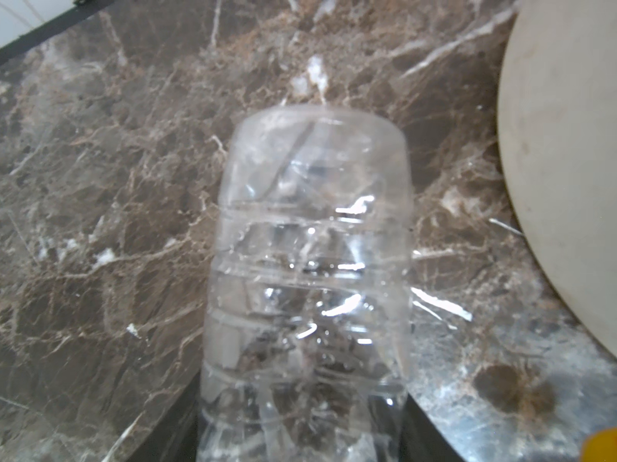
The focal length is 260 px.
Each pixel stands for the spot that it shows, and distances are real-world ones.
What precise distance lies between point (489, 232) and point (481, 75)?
63 millimetres

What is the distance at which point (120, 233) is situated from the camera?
11.5cm

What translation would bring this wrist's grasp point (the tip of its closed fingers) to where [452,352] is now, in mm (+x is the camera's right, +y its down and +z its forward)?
(62, -7, 10)

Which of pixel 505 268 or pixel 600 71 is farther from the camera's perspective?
pixel 505 268

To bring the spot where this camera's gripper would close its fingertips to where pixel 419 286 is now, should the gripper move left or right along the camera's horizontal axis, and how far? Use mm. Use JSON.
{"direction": "right", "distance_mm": 51}

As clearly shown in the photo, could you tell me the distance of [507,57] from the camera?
10.9 cm

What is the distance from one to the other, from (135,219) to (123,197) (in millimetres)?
12

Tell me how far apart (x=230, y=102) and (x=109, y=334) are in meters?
0.112

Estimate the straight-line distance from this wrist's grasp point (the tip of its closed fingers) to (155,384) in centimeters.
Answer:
6.2

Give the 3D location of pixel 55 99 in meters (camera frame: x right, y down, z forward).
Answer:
(-0.128, -0.062, 0.123)

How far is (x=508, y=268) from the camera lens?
10.6cm

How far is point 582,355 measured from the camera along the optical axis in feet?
0.334

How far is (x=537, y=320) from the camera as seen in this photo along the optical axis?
104 mm

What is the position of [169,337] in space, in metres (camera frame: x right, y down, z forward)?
(-0.060, 0.043, 0.109)

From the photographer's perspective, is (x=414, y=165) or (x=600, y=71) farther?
(x=414, y=165)

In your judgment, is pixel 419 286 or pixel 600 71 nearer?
pixel 600 71

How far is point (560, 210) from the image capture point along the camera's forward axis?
88mm

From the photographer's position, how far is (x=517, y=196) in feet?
0.339

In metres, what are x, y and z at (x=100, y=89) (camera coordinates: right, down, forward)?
(-0.104, -0.066, 0.123)

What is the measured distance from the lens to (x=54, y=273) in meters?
0.114

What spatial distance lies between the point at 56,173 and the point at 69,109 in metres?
0.031

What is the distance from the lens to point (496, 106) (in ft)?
0.371

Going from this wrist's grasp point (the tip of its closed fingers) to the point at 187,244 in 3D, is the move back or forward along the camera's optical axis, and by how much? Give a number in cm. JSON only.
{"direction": "forward", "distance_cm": 1.9}

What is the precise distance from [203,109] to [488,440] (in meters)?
0.173
